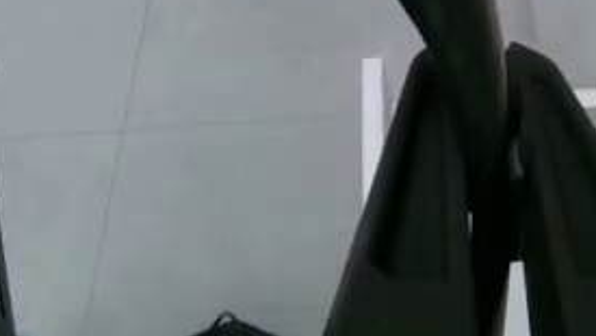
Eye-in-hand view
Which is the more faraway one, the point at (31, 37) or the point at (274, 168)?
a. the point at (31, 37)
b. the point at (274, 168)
a
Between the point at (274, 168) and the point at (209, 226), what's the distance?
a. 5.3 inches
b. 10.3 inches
a
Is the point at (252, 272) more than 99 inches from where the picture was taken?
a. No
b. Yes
a
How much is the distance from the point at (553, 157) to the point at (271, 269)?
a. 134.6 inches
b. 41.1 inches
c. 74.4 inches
b
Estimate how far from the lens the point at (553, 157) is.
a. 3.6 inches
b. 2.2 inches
a
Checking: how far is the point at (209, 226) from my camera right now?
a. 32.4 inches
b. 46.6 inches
b
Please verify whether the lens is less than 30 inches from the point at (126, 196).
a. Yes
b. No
b
